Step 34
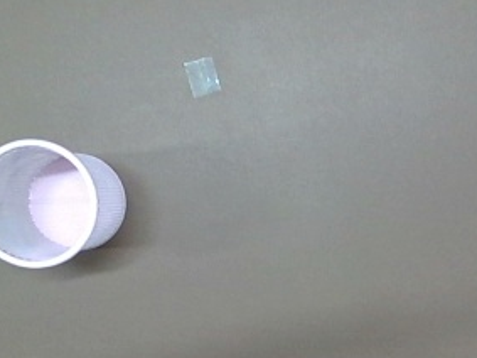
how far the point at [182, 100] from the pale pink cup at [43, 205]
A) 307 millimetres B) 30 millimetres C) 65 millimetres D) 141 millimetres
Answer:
D)
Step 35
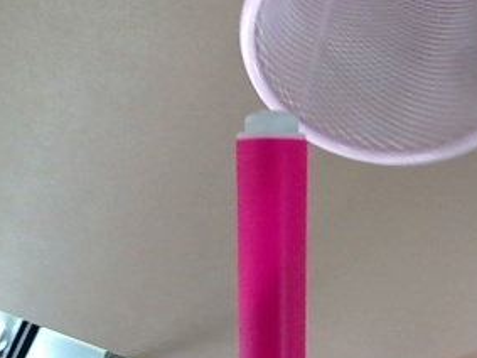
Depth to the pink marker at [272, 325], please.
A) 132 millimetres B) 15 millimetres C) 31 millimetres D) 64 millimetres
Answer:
A)
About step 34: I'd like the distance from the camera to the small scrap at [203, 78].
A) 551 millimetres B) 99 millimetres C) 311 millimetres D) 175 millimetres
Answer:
A)
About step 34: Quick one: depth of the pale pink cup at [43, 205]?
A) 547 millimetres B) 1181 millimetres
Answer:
A)
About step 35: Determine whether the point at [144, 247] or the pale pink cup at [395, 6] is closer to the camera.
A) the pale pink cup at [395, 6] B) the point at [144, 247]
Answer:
A)
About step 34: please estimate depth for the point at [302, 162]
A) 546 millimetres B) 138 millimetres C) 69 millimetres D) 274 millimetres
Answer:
A)
